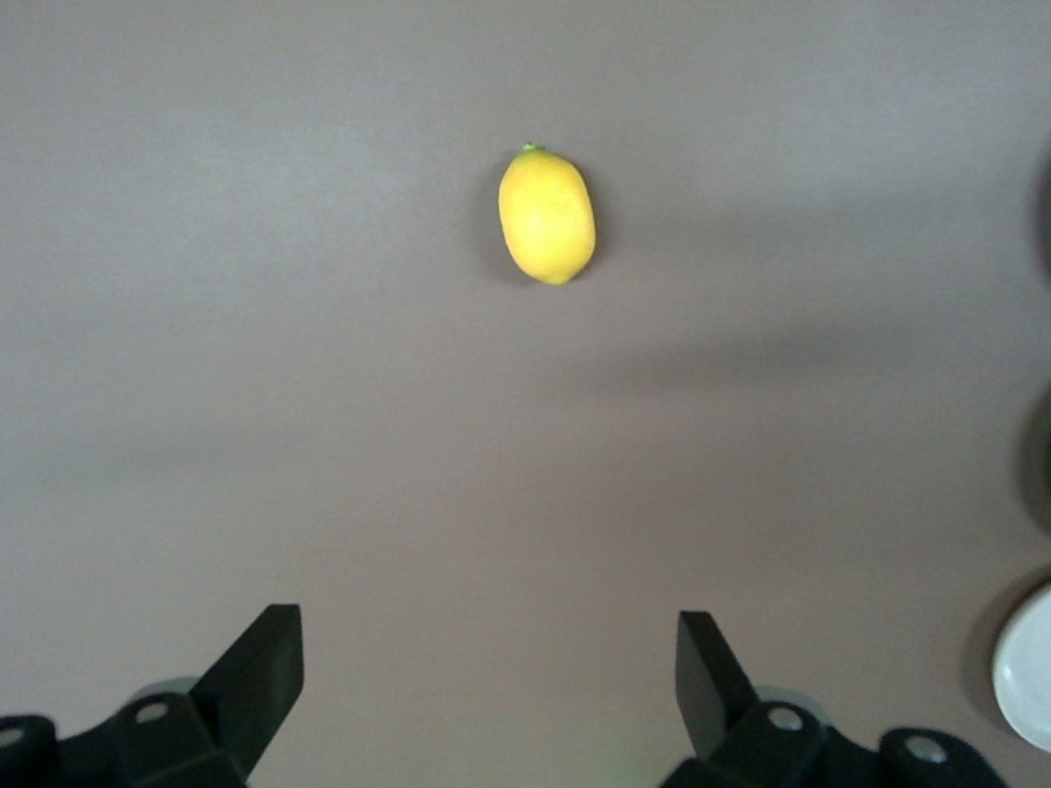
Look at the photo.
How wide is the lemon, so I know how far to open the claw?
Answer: 60 mm.
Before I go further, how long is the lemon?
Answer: 94 mm.
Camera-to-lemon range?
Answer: 407 mm.
